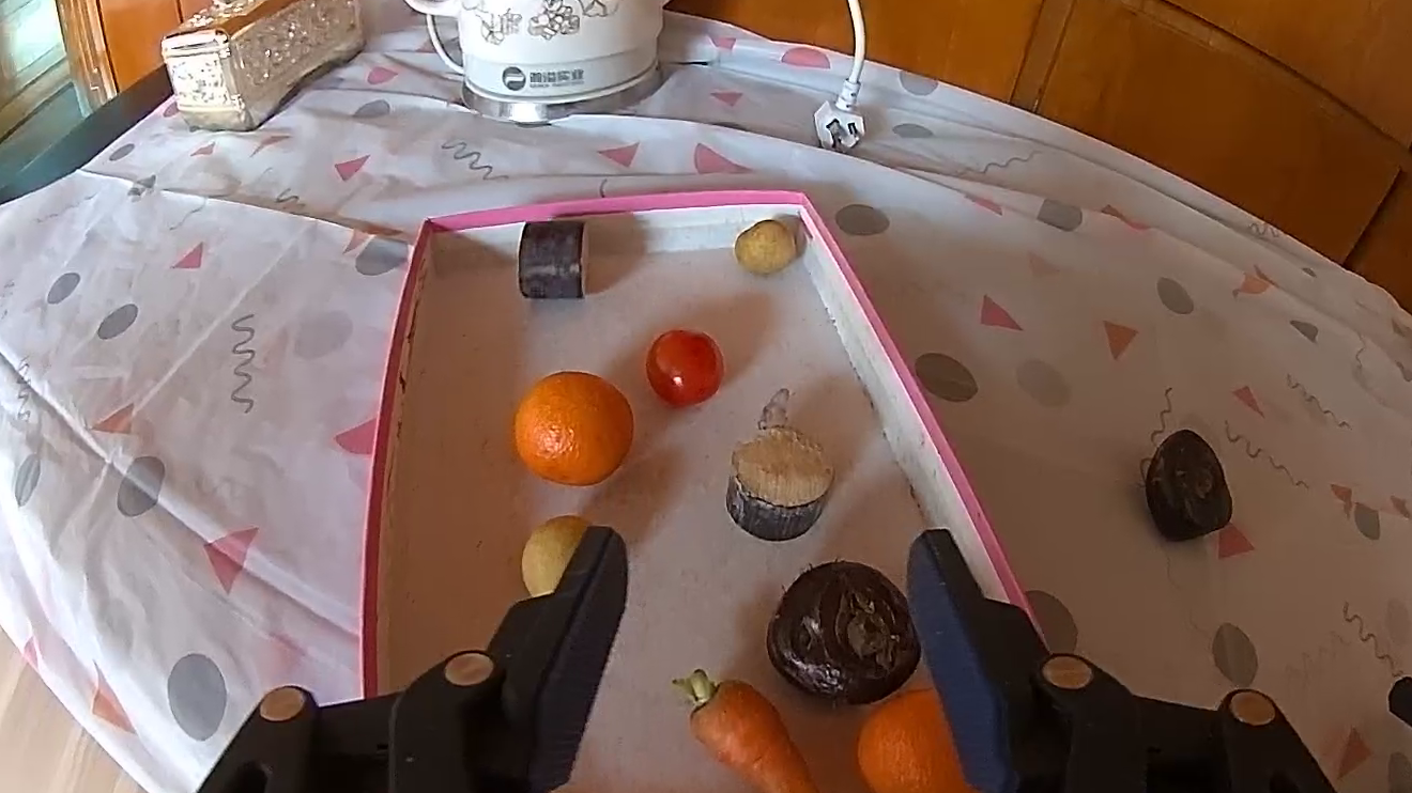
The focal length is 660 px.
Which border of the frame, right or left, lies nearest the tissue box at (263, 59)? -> Left.
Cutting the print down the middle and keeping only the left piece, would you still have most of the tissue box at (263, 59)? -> Yes.
